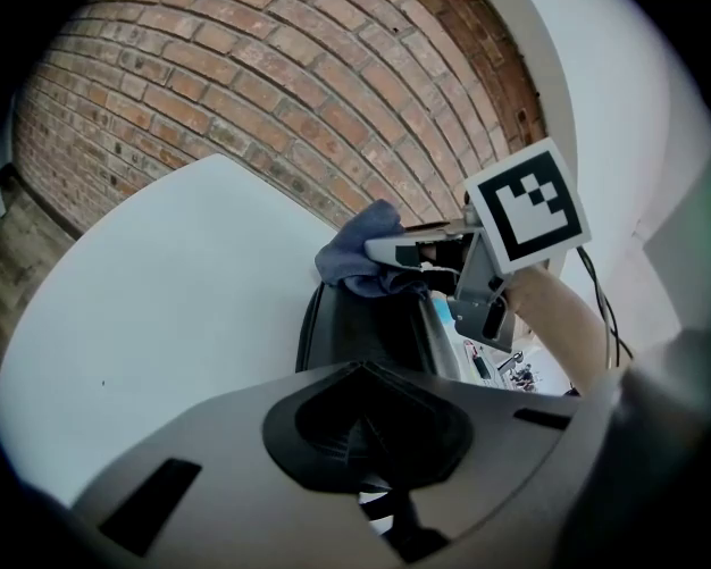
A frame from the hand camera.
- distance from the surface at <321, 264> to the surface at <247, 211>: 18 centimetres
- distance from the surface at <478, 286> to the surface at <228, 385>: 22 centimetres
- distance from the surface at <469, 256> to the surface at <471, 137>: 45 centimetres
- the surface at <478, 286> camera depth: 11 centimetres
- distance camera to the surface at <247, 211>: 26 centimetres
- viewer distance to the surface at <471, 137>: 30 centimetres
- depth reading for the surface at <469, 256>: 11 centimetres
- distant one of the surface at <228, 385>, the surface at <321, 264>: the surface at <321, 264>
